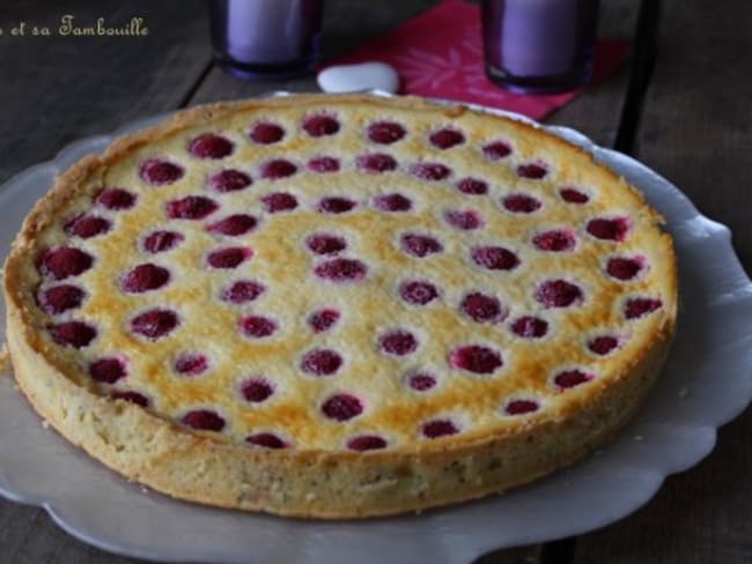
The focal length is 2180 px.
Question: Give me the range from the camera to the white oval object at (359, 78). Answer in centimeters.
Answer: Roughly 106.2 centimeters from the viewpoint.

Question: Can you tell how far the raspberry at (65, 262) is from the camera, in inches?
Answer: It's 34.0 inches away.

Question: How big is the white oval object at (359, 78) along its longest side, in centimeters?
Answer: Looks like 4.0 centimeters.

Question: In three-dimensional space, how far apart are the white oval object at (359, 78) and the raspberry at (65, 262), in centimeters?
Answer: The distance is about 24.8 centimeters.

